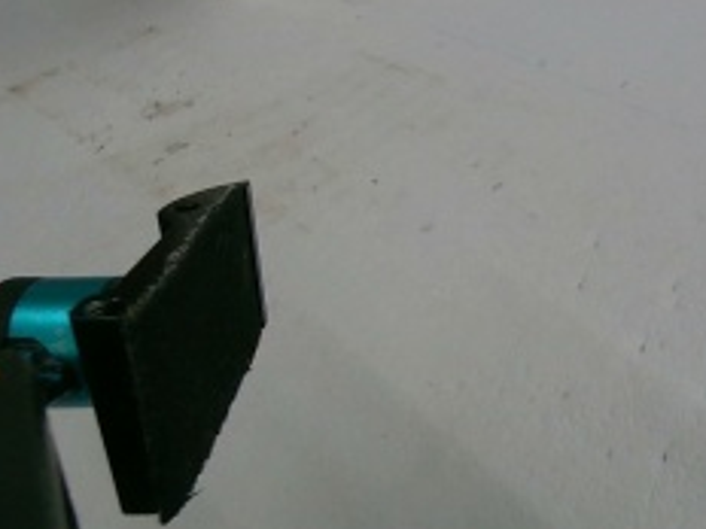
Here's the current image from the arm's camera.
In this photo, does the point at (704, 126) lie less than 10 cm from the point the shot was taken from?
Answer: No.
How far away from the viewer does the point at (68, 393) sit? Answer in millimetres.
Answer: Roughly 83 mm.
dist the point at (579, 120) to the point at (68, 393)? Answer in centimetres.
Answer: Straight line: 22.4 cm.
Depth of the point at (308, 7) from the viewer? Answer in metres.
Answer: It's roughly 0.347 m from the lens.
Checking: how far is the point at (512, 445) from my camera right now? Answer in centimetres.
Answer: It's 16.4 cm away.
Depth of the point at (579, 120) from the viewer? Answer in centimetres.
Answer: Estimated at 25.4 cm.
